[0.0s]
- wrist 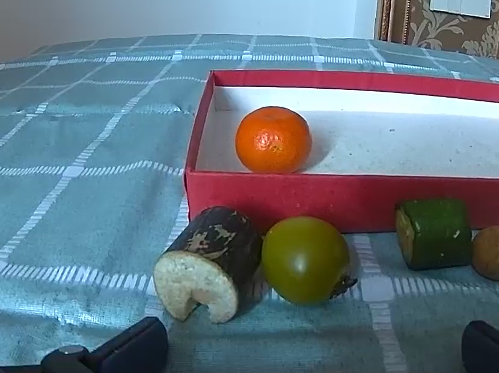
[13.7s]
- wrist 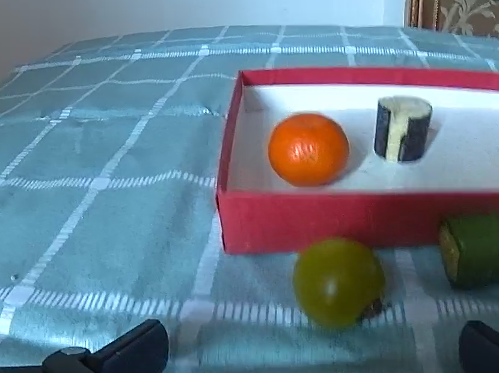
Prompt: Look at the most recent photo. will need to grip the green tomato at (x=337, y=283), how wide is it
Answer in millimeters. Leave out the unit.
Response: 33

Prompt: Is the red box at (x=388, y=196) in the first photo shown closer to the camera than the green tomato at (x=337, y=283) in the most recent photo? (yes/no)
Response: No

